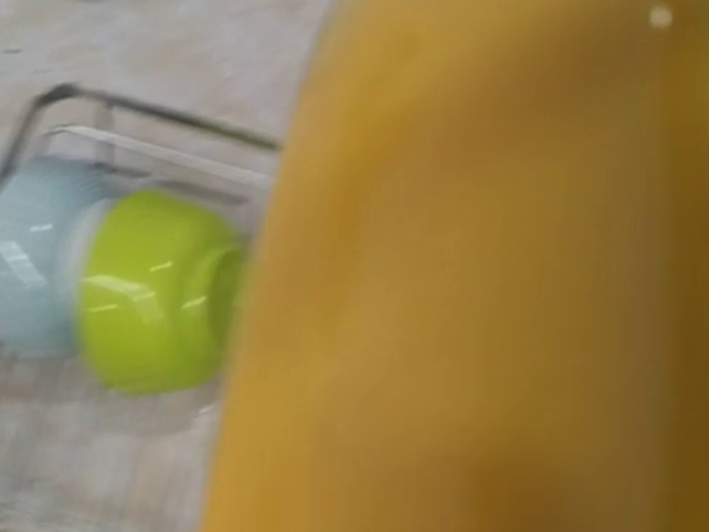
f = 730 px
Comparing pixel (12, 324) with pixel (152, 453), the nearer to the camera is pixel (12, 324).
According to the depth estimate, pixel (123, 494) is 0.402 m from the camera.
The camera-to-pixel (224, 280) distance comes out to 0.368 m.
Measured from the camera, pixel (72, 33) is 0.503 m away.
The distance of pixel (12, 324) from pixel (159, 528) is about 0.150 m.
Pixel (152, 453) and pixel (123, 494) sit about 0.029 m from each other.
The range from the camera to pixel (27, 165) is 0.350 m.
